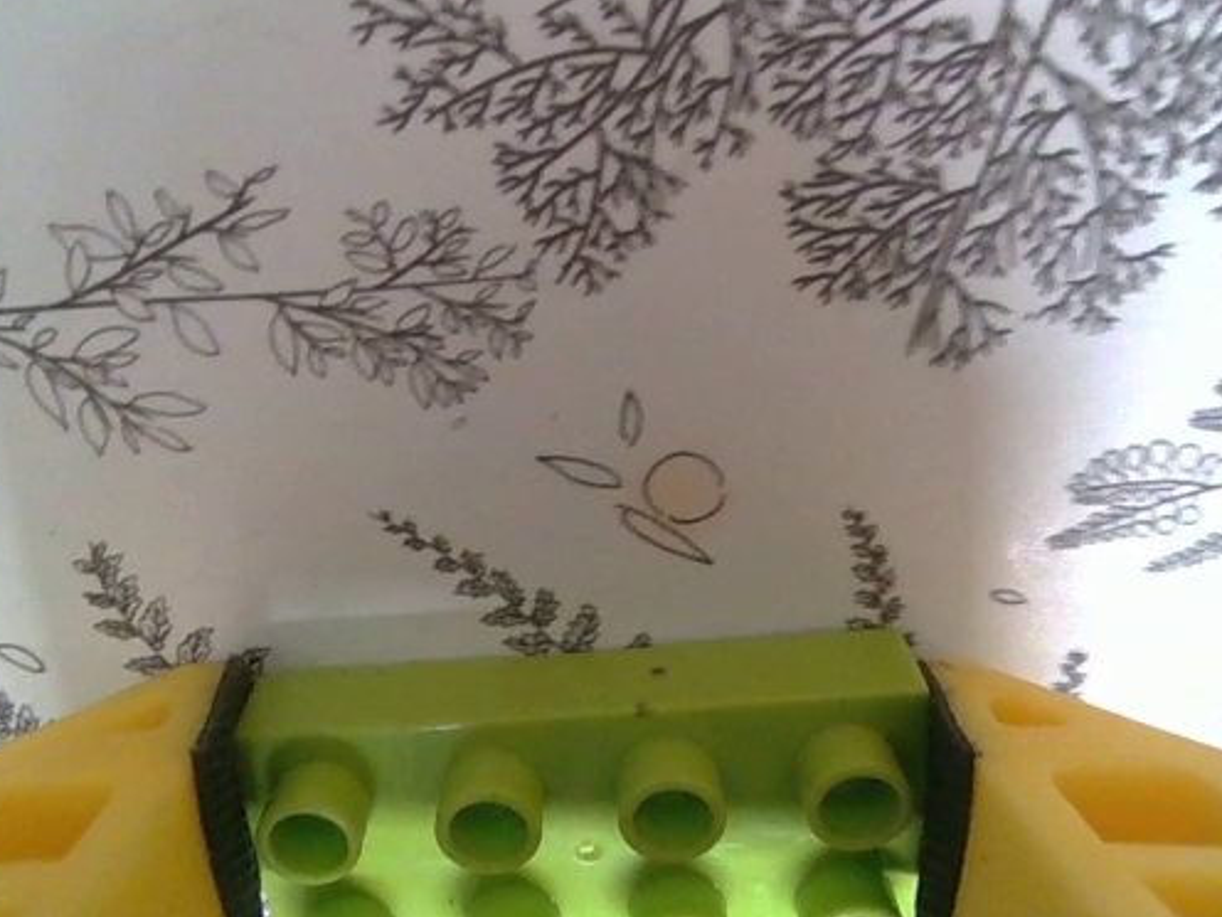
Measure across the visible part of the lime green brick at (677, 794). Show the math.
Real size ≈ 5.9 cm
Edge pixels: (250, 794), (917, 794)
Size in pixels = 917 - 250 = 667 px
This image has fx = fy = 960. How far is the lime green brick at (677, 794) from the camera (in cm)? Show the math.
Depth = focal length · real size / size in pixels = 960 · 5.9 / 667 = 8.5 cm
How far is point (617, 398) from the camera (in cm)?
8.6
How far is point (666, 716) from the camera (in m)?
0.08
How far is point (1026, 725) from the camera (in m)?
0.08
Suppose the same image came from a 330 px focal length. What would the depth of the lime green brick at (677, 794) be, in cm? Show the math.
Depth = focal length · real size / size in pixels = 330 · 5.9 / 667 = 2.9 cm
